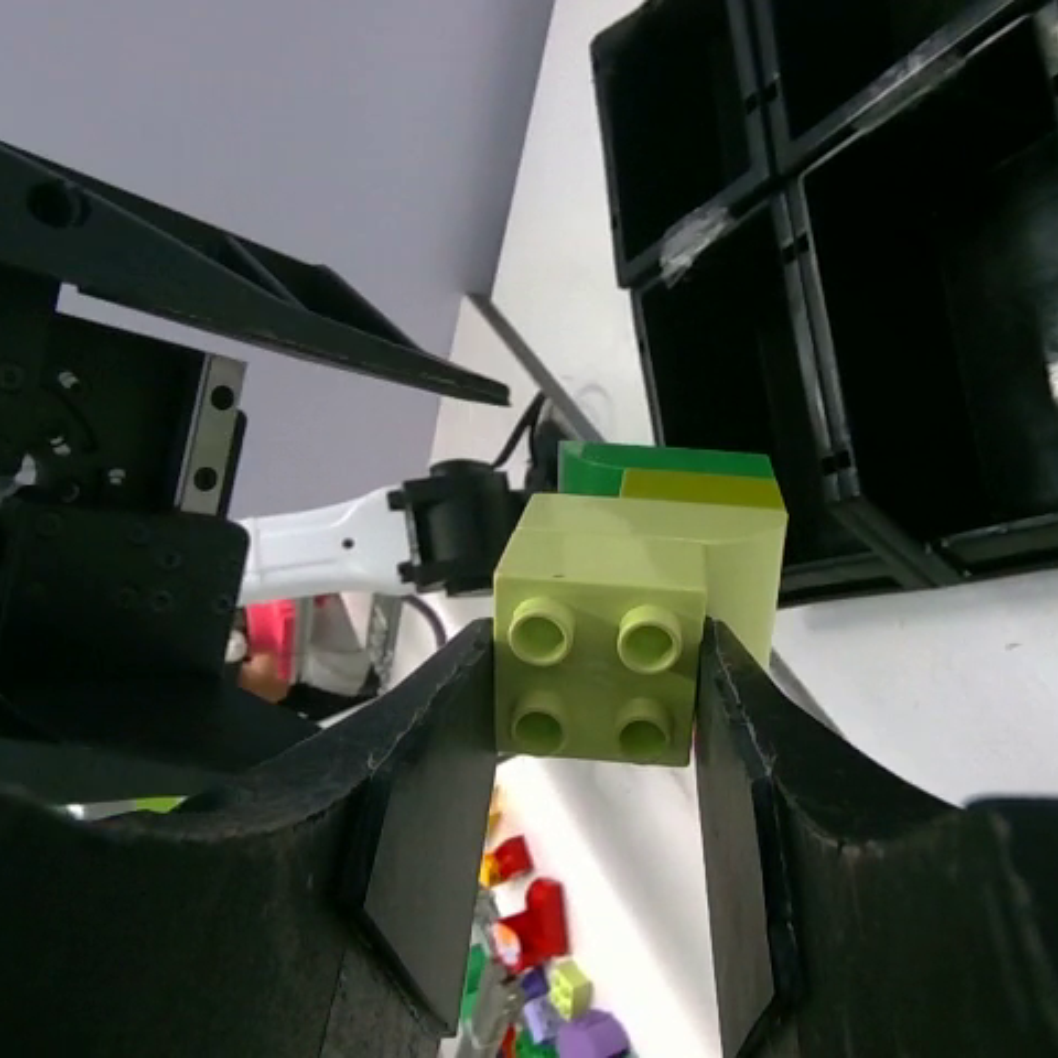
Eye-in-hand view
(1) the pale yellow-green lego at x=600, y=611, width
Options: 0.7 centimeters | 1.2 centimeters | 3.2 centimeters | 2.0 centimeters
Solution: 3.2 centimeters
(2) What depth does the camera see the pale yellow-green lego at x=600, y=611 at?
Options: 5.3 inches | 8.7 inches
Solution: 5.3 inches
